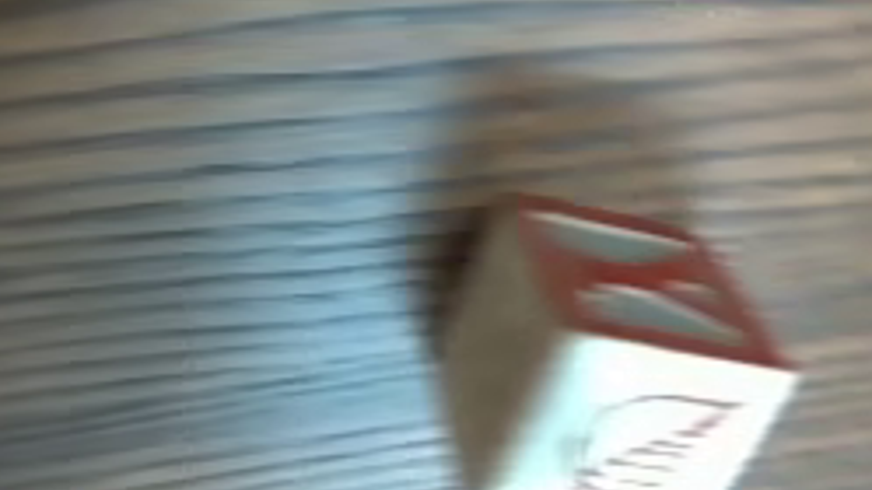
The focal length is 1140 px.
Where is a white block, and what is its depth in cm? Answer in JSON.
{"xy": [621, 376], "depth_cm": 12.6}
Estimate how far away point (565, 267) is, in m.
0.14
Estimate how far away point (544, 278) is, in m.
0.13
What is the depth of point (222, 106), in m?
0.13
